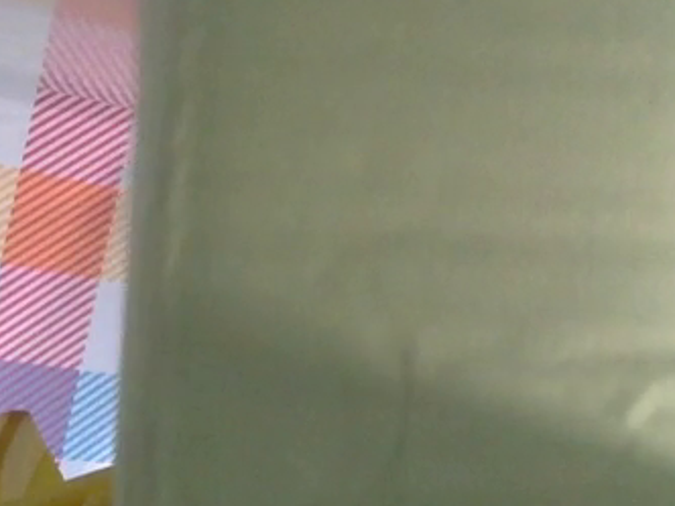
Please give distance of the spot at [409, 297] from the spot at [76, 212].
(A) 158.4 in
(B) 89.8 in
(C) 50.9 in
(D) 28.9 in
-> D
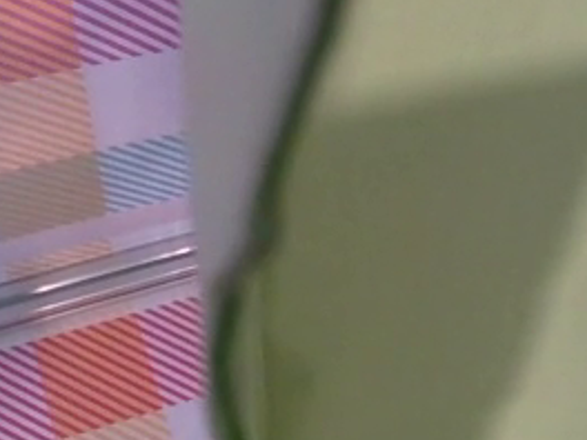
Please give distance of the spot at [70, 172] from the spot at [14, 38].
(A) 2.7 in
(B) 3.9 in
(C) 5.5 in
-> C
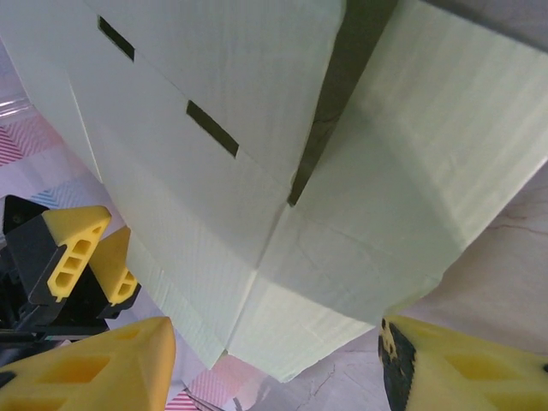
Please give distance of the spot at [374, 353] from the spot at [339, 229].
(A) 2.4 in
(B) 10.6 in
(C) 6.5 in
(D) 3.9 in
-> A
